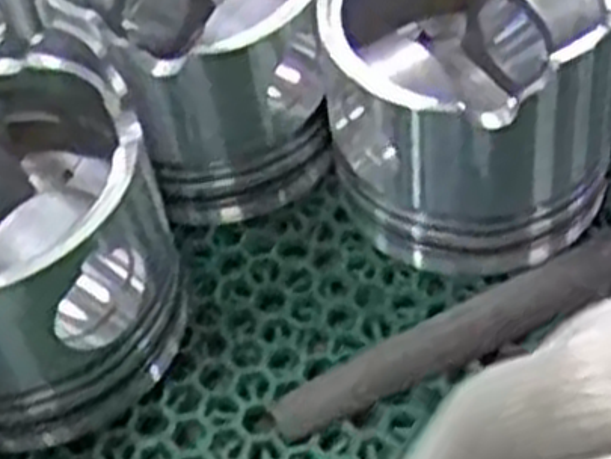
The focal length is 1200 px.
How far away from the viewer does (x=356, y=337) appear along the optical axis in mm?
376

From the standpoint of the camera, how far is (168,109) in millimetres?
376

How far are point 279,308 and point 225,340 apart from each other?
0.064 feet

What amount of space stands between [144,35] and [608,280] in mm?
175

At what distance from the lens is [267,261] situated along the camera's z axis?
39.2 cm

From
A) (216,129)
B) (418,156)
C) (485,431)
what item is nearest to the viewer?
(485,431)

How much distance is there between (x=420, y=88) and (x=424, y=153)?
0.025 metres

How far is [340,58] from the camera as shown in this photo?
34.7 centimetres

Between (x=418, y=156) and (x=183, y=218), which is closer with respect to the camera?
(x=418, y=156)

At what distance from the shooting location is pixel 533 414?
16.0cm

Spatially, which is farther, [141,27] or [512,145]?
[141,27]

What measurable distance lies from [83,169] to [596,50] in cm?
16.2

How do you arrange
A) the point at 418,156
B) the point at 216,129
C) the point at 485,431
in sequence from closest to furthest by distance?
the point at 485,431 < the point at 418,156 < the point at 216,129

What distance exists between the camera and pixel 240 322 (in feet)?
1.250

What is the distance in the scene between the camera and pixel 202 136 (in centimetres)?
39.3

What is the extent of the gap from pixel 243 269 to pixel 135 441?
0.066 metres

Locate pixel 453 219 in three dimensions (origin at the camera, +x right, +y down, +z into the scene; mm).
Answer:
(46, -3, 369)

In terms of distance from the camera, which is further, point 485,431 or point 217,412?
point 217,412

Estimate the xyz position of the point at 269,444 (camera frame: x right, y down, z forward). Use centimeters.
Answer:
(-1.0, 6.3, 35.3)

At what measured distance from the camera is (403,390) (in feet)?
1.176

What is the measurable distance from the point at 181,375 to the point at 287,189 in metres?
0.081

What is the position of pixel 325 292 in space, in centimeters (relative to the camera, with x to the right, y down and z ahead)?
(0.6, 2.0, 38.4)

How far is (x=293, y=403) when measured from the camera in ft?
1.180
